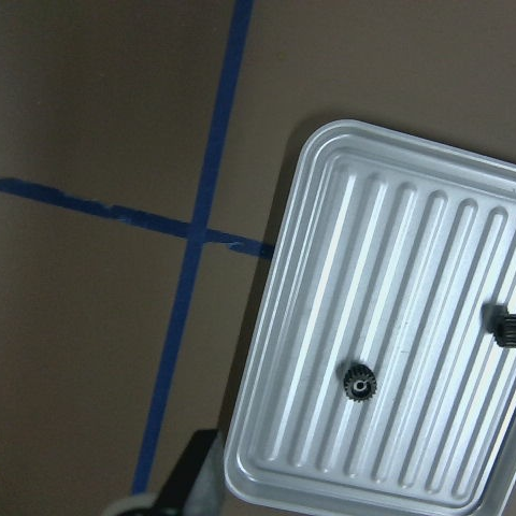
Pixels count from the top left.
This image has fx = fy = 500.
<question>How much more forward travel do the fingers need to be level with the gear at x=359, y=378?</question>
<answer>I'd say 15.9 centimeters.</answer>
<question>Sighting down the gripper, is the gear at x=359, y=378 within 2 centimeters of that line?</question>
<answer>No</answer>
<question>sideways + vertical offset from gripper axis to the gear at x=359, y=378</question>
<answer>It's 0.4 centimeters to the right and 3.8 centimeters down in the gripper's frame.</answer>
